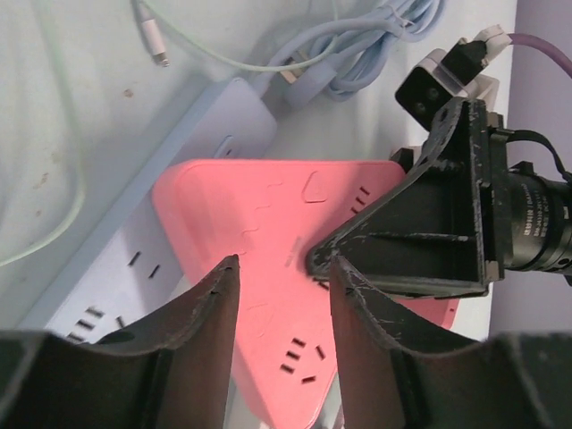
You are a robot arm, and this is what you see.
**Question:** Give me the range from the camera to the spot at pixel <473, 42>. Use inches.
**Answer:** 9.4 in

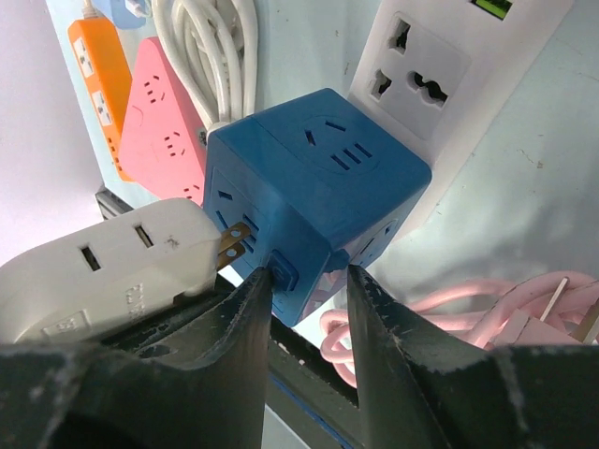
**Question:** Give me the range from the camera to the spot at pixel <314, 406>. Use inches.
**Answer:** 14.6 in

